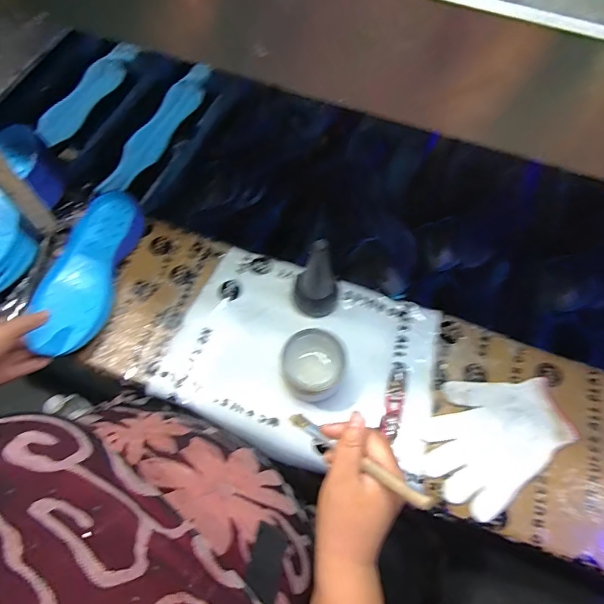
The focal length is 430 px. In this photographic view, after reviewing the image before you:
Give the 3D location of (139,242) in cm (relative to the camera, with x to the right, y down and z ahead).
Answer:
(-24.8, -9.1, 65.6)

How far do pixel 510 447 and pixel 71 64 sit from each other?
1052mm

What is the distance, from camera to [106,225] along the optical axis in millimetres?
643

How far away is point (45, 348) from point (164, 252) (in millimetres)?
208

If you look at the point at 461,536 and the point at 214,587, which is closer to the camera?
the point at 214,587

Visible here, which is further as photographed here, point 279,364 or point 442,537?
point 442,537

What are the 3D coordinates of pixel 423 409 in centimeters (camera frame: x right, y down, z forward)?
(15.9, 14.0, 56.1)

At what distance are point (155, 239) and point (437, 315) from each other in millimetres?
440

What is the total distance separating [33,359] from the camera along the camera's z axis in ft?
1.816

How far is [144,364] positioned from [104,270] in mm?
159

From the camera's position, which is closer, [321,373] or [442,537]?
[321,373]

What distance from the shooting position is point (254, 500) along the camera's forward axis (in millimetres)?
376

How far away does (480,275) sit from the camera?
2.297 ft

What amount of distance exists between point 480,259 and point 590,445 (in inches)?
11.44

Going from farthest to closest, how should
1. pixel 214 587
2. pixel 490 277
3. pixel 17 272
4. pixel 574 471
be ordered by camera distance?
pixel 490 277, pixel 17 272, pixel 574 471, pixel 214 587

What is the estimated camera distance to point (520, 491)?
1.707 feet

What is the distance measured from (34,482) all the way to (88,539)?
4.7 centimetres

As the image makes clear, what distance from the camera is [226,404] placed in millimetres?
555

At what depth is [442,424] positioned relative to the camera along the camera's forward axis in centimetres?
55.3

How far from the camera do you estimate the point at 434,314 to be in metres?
0.616

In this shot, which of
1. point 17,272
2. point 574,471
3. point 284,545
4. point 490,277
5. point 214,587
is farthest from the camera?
point 490,277

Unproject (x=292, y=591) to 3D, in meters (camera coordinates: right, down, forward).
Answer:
(-0.008, 0.237, 0.351)

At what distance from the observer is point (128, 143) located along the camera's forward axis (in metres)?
0.799
